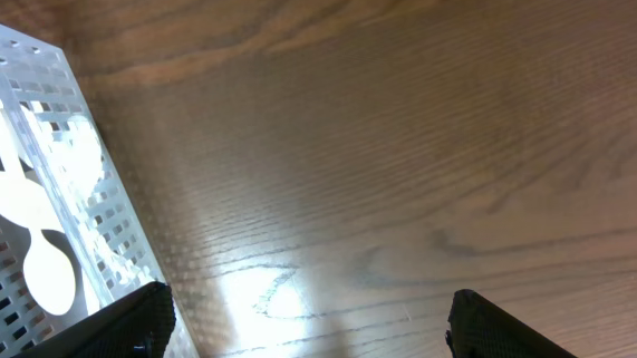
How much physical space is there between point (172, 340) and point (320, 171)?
0.190m

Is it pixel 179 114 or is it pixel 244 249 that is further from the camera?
pixel 244 249

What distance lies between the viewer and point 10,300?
0.283m

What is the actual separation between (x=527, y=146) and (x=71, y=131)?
1.163ft

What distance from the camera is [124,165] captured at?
0.967 ft

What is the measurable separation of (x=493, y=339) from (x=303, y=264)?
0.247 metres

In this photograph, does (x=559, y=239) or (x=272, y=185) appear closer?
(x=272, y=185)

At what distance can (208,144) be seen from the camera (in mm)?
295

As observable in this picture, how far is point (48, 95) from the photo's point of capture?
0.234 m

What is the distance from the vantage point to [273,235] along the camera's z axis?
1.024 ft

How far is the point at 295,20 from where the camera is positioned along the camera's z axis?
280mm

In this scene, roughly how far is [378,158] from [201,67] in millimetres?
161

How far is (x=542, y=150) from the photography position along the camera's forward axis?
308 millimetres

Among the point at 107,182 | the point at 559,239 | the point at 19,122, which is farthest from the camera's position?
the point at 559,239

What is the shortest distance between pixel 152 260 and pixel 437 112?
271 mm

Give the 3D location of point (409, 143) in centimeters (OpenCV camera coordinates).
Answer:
(7.6, -3.0, 30.2)

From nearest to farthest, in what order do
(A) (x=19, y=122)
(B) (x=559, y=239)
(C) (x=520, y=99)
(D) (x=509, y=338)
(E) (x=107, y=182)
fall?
(D) (x=509, y=338) → (A) (x=19, y=122) → (E) (x=107, y=182) → (C) (x=520, y=99) → (B) (x=559, y=239)

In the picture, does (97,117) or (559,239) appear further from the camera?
(559,239)

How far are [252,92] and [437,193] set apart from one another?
0.579 feet

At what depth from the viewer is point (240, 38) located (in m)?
0.280

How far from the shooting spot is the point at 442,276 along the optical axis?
326 mm

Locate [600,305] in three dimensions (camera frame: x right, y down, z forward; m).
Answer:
(0.262, 0.117, 0.339)

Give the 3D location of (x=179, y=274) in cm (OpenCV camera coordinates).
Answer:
(-12.3, 8.5, 31.5)
